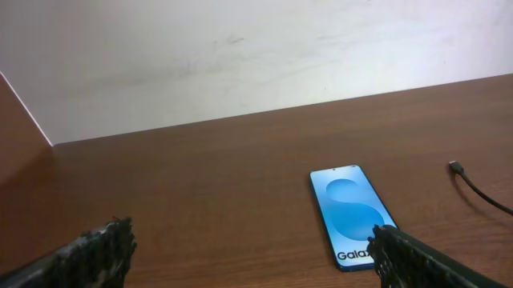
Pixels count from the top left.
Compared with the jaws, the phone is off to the right.
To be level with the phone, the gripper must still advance 17 cm.
